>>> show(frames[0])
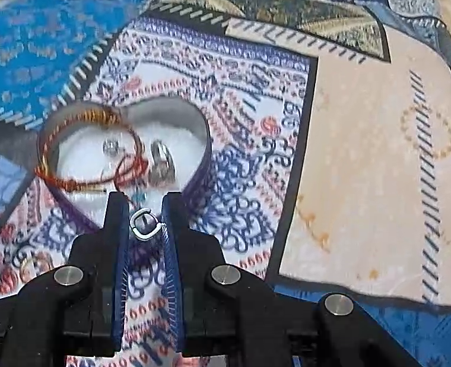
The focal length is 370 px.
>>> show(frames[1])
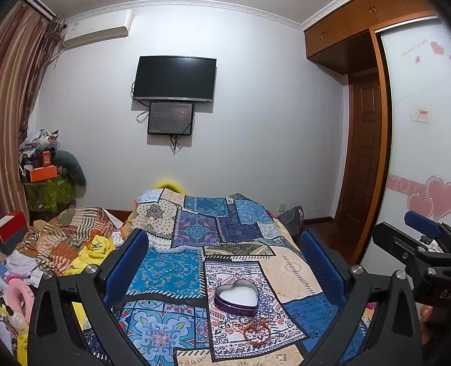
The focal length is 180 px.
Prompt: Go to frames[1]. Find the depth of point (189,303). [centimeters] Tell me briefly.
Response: Point (189,303) appears at a camera distance of 34.2 cm.

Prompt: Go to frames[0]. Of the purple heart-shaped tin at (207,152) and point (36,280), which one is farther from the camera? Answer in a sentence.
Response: For point (36,280) versus the purple heart-shaped tin at (207,152), the deeper object is the purple heart-shaped tin at (207,152).

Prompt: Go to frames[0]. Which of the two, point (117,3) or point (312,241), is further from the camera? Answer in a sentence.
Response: Of point (117,3) and point (312,241), the one sitting further away is point (117,3).

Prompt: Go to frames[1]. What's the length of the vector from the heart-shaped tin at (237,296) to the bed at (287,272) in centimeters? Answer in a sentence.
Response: The heart-shaped tin at (237,296) and the bed at (287,272) sit about 20.9 cm from each other.

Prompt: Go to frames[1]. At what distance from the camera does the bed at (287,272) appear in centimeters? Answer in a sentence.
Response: The distance from the camera to the bed at (287,272) is 48.7 cm.

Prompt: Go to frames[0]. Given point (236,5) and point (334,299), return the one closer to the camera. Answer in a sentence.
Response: In the depth comparison of point (236,5) and point (334,299), the closer one is point (334,299).

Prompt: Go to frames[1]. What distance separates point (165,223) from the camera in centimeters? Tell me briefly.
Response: Measured from the camera, point (165,223) is 77.9 cm away.

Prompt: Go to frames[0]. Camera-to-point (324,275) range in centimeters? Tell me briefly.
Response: Point (324,275) lies at roughly 20.0 cm from the camera.

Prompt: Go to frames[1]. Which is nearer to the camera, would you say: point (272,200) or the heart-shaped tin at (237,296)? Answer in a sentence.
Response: In the comparison between point (272,200) and the heart-shaped tin at (237,296), the closer to the camera is the heart-shaped tin at (237,296).

